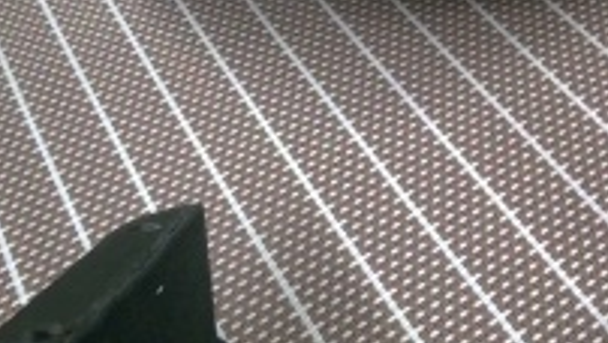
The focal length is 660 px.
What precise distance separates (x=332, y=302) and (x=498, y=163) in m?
0.038

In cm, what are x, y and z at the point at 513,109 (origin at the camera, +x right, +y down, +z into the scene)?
(4.0, -1.2, 12.0)

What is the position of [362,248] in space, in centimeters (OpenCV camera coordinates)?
(1.0, 1.3, 11.2)

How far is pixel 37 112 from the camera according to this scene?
14.4cm

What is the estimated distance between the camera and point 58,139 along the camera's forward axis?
13.9cm

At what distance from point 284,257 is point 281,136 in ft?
0.084

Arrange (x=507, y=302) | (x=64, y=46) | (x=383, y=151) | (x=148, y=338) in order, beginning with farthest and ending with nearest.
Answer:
(x=64, y=46), (x=383, y=151), (x=507, y=302), (x=148, y=338)

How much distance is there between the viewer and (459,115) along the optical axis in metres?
0.122

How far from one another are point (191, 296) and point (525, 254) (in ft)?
0.177

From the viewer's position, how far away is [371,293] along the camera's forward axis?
0.107 meters

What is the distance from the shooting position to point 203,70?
0.142 meters

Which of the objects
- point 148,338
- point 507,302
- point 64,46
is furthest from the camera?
point 64,46

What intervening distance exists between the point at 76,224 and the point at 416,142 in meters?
0.064

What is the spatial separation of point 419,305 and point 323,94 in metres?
0.048

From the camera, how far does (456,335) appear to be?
0.100m

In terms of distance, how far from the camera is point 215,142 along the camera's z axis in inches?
5.15

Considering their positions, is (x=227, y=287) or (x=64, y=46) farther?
(x=64, y=46)

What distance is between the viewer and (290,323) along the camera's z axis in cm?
10.7

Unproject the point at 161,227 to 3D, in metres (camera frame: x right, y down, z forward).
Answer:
(-0.017, 0.007, 0.085)

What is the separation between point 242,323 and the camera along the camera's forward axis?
0.359 ft

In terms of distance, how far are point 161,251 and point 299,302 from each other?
0.036m

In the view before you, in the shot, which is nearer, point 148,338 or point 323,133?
point 148,338

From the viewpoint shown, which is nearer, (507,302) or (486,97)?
(507,302)
